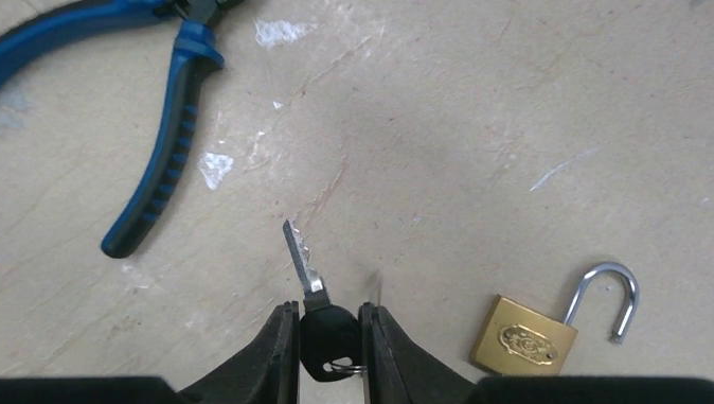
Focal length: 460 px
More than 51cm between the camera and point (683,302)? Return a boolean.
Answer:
False
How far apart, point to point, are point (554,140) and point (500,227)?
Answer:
4.7cm
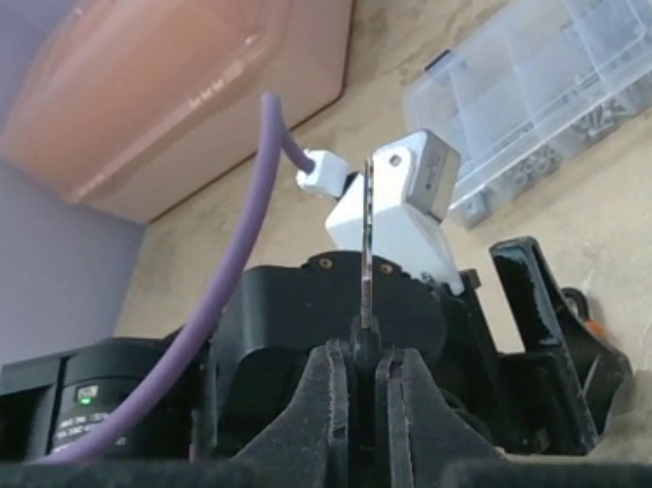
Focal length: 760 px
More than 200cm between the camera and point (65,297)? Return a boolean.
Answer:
False
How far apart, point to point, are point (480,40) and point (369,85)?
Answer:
19.6cm
